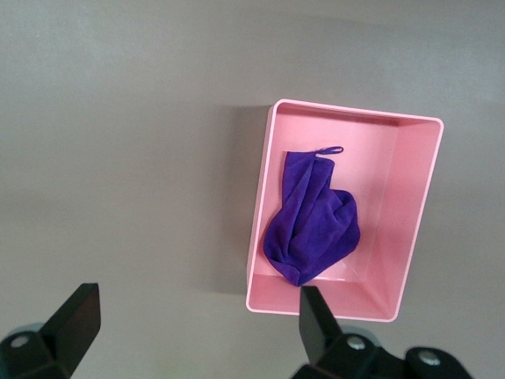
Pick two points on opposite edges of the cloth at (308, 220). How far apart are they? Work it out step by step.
Physical span ≈ 21.6 cm
Edges: (301, 152), (315, 275)
Apparent span = sqrt((315 - 301)^2 + (275 - 152)^2) = 124 px
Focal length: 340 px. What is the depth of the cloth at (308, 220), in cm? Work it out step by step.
Distance from the camera = focal length * physical span / apparent span = 340 * 21.6 / 124 = 59.2 cm
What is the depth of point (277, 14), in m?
0.521
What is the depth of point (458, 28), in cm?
53.3
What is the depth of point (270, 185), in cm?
57.7
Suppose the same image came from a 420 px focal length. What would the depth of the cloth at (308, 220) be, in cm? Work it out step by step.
Distance from the camera = focal length * physical span / apparent span = 420 * 21.6 / 124 = 73.2 cm
